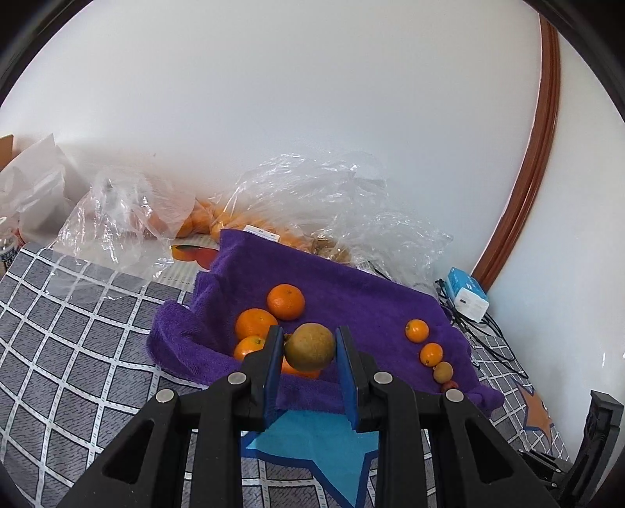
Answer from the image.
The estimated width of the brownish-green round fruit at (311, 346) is 2.3 cm.
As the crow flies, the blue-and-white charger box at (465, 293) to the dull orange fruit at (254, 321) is 45.3 cm.
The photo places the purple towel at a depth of 15.3 cm.
